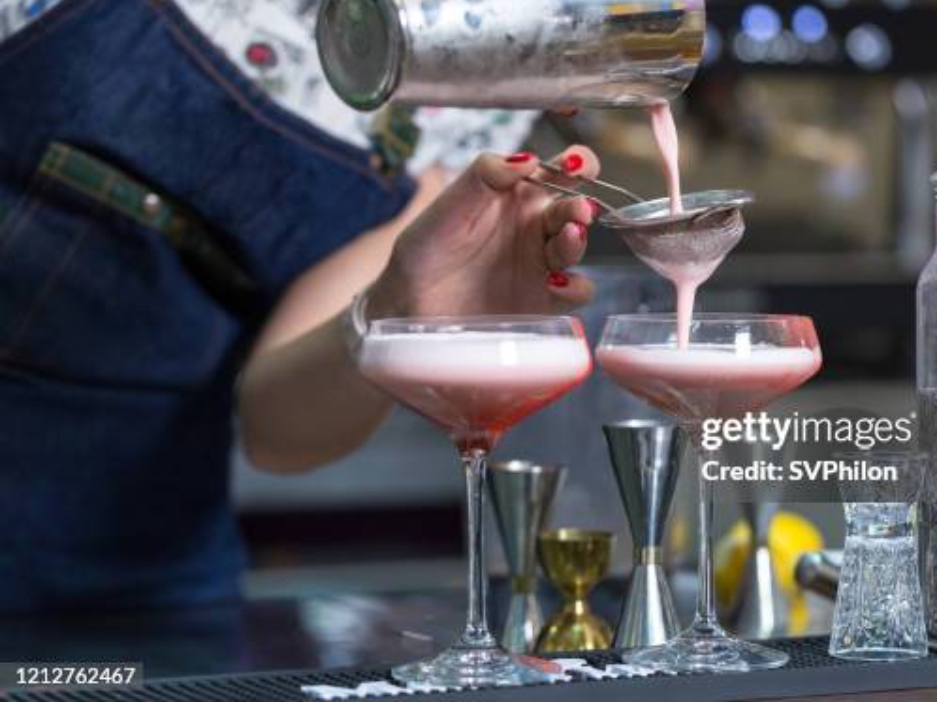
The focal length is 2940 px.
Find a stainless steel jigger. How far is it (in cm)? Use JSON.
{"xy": [646, 524], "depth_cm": 149.9}
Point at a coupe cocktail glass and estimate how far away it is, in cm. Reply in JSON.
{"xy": [476, 418], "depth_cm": 139.1}
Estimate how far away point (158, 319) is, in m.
1.794
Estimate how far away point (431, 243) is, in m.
1.493
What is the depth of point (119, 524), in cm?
182.7
